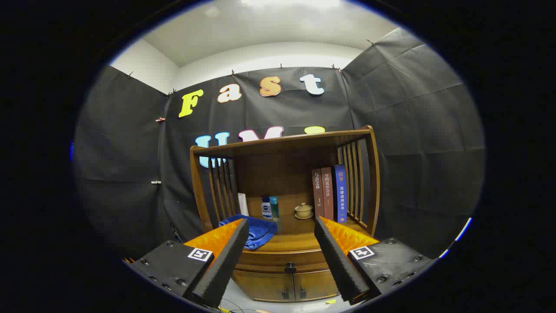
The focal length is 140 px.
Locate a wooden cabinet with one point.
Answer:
(282,149)

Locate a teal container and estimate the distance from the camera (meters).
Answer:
(274,207), 0.622 meters

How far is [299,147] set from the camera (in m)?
0.55

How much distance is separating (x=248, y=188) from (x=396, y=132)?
1.06m

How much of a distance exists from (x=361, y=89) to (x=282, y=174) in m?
1.21

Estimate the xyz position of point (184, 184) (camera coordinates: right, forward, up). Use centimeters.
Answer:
(-87.8, 107.1, -23.7)

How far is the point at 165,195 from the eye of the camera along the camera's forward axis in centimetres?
99.0

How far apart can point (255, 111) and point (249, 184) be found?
0.81m

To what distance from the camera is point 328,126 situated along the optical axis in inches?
45.71

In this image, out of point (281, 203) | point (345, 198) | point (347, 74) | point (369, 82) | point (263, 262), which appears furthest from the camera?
point (347, 74)

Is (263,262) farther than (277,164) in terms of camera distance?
No

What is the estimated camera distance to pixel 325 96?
120.9cm

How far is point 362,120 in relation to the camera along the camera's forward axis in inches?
42.17

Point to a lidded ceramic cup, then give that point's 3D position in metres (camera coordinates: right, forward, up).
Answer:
[303,211], at (0.100, 0.595, -0.251)

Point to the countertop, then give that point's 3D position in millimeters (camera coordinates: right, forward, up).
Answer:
(295,237), at (53, 447, -310)

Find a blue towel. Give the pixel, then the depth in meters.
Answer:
[257,230], 0.433 meters

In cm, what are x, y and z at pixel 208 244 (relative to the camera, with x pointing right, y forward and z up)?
(-5.5, 8.0, -7.2)

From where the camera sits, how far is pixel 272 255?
34.4cm

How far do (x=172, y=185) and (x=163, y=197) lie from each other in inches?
7.43

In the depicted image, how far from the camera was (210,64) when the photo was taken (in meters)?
1.30

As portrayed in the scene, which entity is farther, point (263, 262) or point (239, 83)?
point (239, 83)

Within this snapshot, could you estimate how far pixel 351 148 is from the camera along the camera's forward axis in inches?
20.53

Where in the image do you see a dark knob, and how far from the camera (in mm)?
(290, 265), 325 mm
